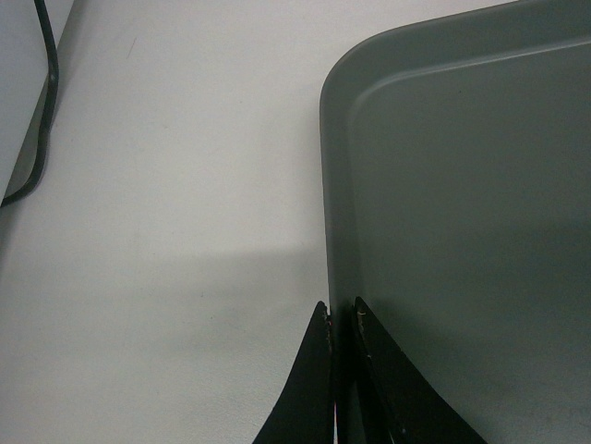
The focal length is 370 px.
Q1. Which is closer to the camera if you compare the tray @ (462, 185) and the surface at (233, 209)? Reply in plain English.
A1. It's the tray @ (462, 185).

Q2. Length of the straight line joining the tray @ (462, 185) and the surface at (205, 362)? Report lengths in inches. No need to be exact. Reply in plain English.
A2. ~4 in

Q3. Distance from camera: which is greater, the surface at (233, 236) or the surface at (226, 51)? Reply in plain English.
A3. The more distant is the surface at (226, 51).

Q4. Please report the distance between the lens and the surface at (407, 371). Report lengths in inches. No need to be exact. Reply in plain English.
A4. About 3 in.

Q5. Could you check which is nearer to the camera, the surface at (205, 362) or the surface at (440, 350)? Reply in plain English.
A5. Closer: the surface at (440, 350)

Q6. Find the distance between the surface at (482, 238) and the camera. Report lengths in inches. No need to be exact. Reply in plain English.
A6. It's 4 in away.

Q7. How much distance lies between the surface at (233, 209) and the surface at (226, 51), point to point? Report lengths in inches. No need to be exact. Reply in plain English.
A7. approx 4 in

